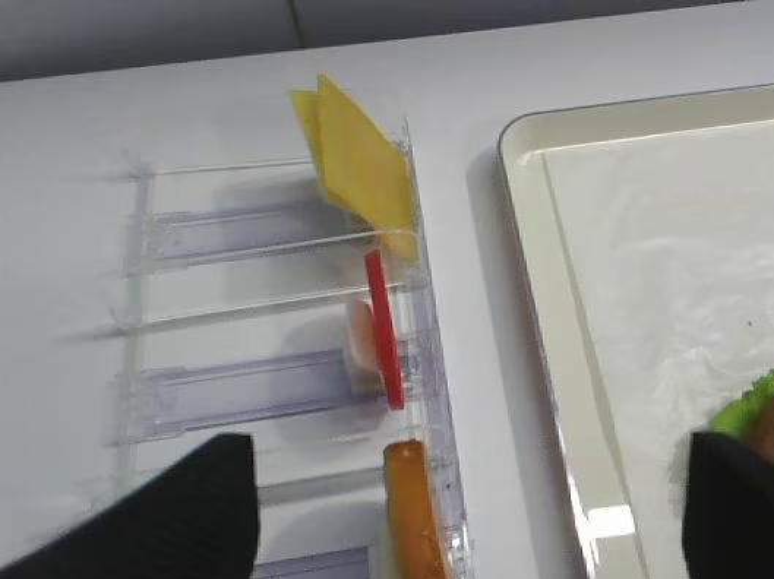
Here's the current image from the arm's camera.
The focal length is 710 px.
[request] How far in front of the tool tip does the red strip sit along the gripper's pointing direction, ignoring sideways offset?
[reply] About 22.6 centimeters.
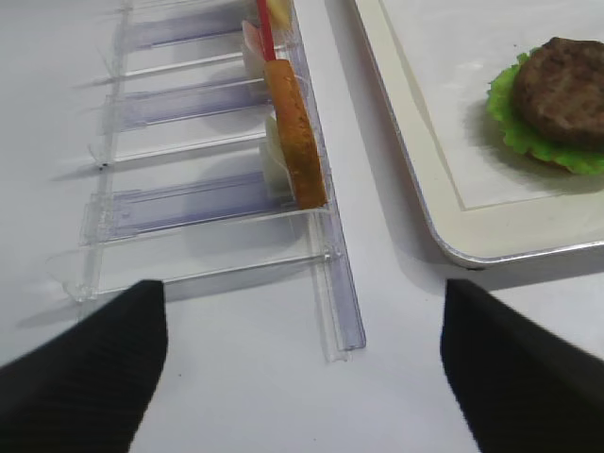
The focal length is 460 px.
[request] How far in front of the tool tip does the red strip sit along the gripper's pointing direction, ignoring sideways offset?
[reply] About 27.3 centimeters.
